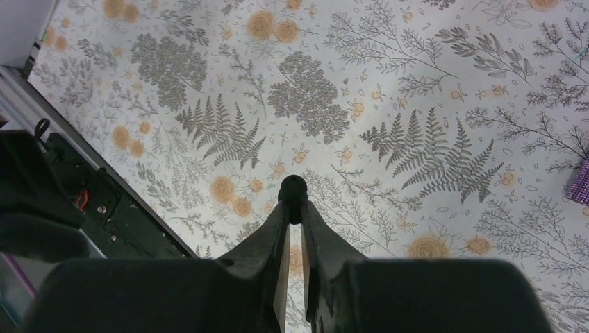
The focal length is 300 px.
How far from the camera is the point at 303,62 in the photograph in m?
0.393

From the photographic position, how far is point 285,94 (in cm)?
40.5

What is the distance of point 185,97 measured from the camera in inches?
18.05

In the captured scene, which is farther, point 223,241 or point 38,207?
point 223,241

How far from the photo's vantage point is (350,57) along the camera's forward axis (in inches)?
14.68

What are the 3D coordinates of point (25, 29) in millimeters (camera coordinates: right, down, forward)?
(-517, -268, 567)

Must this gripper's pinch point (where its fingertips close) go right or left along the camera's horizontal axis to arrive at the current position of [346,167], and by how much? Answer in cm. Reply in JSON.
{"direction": "right", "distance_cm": 6.3}

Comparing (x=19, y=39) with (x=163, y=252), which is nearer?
(x=163, y=252)

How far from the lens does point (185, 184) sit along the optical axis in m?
0.469

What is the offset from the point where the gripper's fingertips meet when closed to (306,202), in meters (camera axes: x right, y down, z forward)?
(0.005, -0.003, -0.012)

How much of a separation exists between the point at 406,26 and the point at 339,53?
8.2 centimetres

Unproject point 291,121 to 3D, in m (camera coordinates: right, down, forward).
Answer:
(-0.008, -0.066, 0.404)

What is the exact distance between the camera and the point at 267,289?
2.90 inches

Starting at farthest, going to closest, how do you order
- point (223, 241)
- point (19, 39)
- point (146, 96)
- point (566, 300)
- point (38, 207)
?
point (19, 39)
point (146, 96)
point (223, 241)
point (566, 300)
point (38, 207)

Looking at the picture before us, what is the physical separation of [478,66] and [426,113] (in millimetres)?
72

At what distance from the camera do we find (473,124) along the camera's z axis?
333 mm

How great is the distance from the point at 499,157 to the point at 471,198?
0.053m

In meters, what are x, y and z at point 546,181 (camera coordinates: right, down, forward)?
(0.263, 0.012, 0.314)

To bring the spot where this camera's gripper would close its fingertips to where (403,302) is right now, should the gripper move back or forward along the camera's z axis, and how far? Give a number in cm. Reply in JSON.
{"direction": "back", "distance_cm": 11.9}

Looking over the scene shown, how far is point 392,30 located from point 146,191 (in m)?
0.437

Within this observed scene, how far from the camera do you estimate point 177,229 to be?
48.1 centimetres

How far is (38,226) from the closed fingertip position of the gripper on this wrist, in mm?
168

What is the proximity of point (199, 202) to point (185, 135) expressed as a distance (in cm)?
10.6

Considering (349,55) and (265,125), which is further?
(265,125)

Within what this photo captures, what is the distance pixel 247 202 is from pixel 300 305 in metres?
0.162

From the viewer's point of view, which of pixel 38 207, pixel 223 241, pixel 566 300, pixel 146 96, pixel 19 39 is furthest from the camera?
pixel 19 39

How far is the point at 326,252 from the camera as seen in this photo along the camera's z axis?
82 mm
